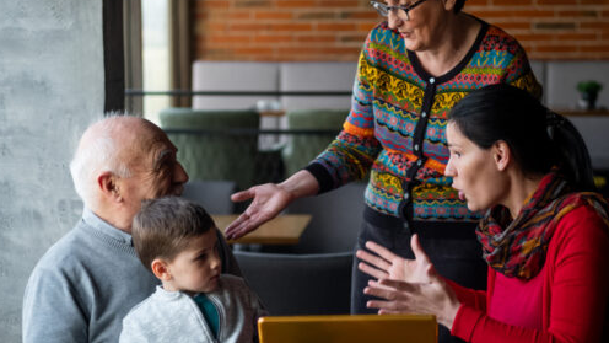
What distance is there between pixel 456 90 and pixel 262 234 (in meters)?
1.59

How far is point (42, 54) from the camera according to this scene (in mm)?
2331

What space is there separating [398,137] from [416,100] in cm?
10

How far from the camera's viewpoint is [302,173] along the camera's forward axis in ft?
7.85

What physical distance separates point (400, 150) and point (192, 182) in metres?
1.98

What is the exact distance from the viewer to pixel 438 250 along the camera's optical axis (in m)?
2.31

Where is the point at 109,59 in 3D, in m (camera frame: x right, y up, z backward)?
(-0.46, 0.26, -2.36)

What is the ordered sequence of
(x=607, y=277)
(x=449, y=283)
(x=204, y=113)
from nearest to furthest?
1. (x=607, y=277)
2. (x=449, y=283)
3. (x=204, y=113)

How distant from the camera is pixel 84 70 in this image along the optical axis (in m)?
2.34

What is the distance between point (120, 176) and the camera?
1967 millimetres

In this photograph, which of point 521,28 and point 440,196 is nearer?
point 440,196

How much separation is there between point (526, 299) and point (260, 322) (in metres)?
0.65

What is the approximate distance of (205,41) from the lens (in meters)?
8.22

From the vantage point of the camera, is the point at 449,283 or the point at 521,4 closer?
the point at 449,283

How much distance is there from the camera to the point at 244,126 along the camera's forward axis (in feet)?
18.6

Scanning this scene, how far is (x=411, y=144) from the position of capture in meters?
2.29

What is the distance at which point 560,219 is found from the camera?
1781mm

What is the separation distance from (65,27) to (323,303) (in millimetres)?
973

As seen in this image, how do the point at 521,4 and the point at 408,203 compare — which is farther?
the point at 521,4

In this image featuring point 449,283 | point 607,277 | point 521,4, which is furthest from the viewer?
point 521,4

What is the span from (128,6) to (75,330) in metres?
5.22

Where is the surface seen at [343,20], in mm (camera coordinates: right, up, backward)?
(316, 1228, -8050)

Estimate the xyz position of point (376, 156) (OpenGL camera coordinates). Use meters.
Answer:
(0.18, 0.04, -2.49)
